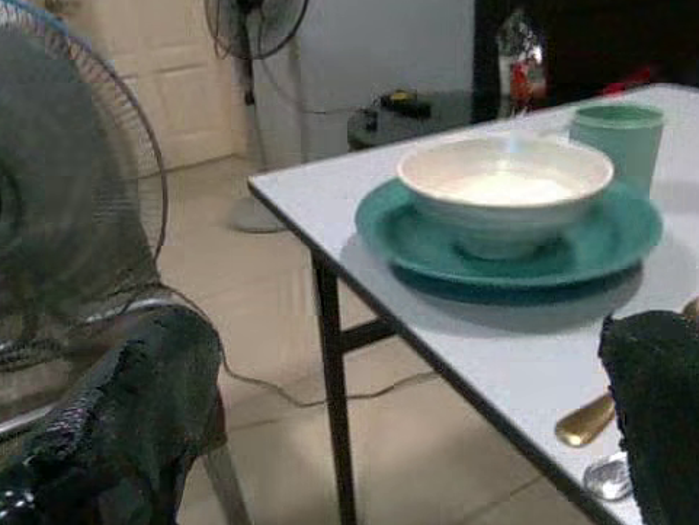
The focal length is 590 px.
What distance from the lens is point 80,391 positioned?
0.229 ft

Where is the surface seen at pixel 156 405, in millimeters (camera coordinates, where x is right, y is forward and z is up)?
(-26, 78, -19)

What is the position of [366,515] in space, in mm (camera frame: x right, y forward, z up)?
(31, 1025, -449)

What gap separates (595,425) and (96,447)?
28.2cm

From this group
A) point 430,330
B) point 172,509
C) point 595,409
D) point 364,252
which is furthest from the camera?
point 364,252

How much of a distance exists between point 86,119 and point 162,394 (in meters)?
0.718

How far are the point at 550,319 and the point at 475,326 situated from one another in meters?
0.049

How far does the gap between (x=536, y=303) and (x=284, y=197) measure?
308mm

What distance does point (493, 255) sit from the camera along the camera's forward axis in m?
0.428

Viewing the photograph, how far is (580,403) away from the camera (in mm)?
312

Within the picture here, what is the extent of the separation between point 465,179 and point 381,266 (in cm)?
10.7

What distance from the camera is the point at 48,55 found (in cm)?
69.6

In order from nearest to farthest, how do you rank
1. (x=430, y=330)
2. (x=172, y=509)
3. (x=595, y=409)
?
(x=172, y=509) < (x=595, y=409) < (x=430, y=330)

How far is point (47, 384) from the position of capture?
2.687ft

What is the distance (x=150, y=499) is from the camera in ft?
0.236

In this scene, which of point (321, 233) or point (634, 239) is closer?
point (634, 239)

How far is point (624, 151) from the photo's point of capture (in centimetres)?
49.0

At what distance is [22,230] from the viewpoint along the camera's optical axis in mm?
698

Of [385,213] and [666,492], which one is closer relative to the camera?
[666,492]

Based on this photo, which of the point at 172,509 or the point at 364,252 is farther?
the point at 364,252

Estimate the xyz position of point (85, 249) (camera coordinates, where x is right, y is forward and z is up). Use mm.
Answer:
(-334, 755, 16)

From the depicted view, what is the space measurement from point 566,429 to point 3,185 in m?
0.655

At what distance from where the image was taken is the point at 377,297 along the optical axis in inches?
16.59
